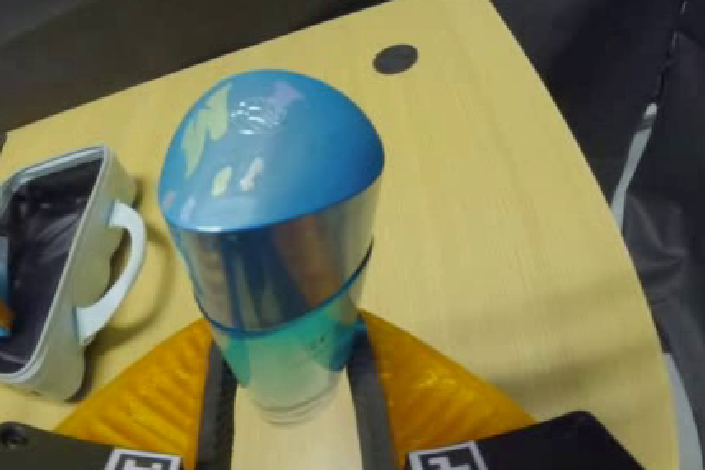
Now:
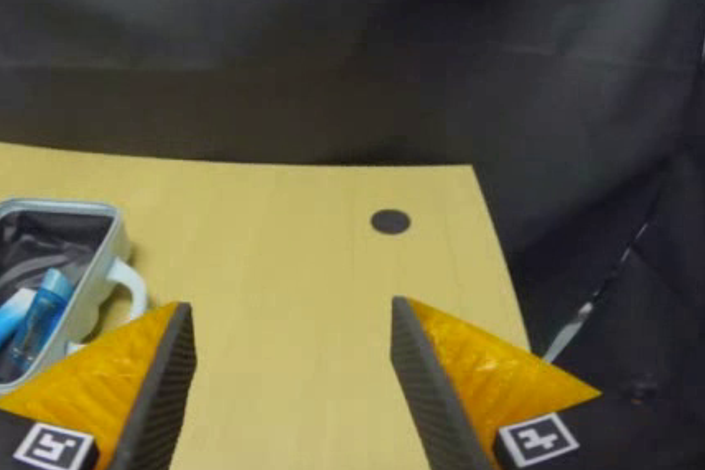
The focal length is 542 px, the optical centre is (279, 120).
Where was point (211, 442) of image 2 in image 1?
hidden
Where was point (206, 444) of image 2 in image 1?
hidden
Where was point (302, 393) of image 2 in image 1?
hidden
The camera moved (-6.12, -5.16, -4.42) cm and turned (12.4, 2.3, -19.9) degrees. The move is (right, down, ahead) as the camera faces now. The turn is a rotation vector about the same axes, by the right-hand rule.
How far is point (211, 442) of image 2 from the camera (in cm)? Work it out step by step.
Match in image 1: hidden, so can't triangulate
Depth by eye: about 41.2 cm
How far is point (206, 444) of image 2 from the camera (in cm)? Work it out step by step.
Match in image 1: hidden, so can't triangulate
Depth by eye: about 41.0 cm
